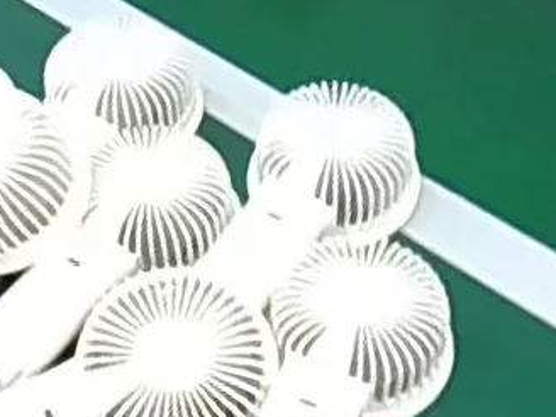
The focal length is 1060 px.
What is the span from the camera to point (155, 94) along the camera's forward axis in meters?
0.575

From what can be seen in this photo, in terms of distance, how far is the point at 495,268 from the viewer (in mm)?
557

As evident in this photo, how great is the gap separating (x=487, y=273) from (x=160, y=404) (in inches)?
7.94

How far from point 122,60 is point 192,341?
20.4cm

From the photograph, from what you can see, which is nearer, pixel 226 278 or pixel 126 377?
pixel 126 377

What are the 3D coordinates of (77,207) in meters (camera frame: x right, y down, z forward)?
(-0.096, 0.000, 0.504)

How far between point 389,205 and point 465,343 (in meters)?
0.084

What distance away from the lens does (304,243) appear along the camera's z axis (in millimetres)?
519

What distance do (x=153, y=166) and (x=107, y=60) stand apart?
0.081 meters

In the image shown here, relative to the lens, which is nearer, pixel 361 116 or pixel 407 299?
pixel 407 299

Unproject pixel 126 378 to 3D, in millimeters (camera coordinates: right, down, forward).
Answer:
(-63, 71, 440)

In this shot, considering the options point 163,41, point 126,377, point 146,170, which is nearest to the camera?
point 126,377

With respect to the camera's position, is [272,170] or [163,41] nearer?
[272,170]

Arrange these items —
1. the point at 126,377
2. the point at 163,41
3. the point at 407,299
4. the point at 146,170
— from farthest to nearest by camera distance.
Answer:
the point at 163,41
the point at 146,170
the point at 407,299
the point at 126,377

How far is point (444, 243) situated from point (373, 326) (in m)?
0.104

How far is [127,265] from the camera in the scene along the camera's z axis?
19.88 inches

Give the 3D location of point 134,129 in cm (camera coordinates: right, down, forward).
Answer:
(-7.7, -4.2, 56.5)

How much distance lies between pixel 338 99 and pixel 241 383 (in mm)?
161

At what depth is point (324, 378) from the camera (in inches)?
18.19

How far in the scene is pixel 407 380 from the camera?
0.478 meters

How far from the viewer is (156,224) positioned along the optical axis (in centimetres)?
51.5

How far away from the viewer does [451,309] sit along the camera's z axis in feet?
1.643

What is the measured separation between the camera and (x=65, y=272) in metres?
0.496
